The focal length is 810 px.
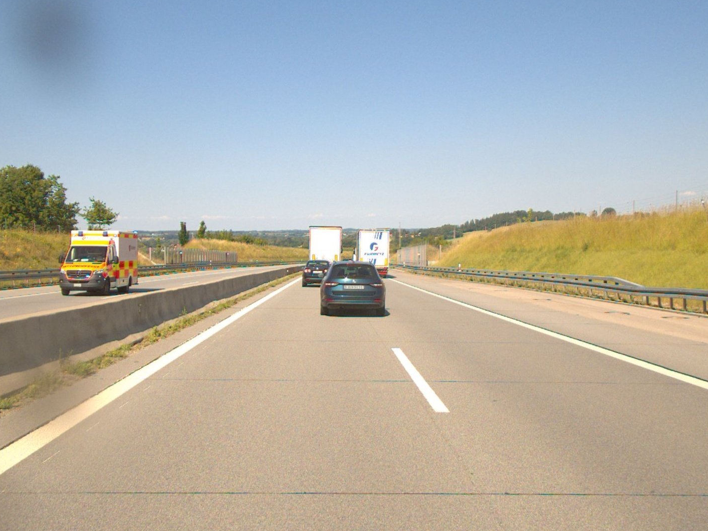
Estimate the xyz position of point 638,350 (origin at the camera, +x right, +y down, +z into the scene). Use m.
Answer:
(4.97, 1.42, 14.14)

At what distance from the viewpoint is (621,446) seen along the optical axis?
6.72 m

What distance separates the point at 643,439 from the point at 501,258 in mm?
56970

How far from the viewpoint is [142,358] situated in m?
12.5

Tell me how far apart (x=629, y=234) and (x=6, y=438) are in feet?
130

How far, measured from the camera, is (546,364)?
12.2 metres

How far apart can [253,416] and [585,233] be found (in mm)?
45233

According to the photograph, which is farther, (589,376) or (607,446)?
(589,376)

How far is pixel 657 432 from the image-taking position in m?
7.36

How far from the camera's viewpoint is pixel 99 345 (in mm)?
12211

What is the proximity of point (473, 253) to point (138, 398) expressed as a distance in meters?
71.3

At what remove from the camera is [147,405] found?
8395 millimetres

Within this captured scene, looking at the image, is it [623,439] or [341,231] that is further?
[341,231]

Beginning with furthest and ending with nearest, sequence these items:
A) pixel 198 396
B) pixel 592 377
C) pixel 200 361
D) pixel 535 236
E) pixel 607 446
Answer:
pixel 535 236, pixel 200 361, pixel 592 377, pixel 198 396, pixel 607 446

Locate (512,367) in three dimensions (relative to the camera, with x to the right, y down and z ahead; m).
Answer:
(2.31, 1.41, 11.82)

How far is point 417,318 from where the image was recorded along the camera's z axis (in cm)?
2145

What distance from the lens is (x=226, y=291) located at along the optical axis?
92.4ft

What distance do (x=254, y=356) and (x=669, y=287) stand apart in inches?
717

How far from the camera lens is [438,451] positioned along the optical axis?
655 centimetres

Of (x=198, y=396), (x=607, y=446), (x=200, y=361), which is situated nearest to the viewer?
(x=607, y=446)

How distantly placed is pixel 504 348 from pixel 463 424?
687cm

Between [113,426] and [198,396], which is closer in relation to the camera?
[113,426]

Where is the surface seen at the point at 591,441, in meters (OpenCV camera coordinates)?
(2.02, 1.42, 6.87)
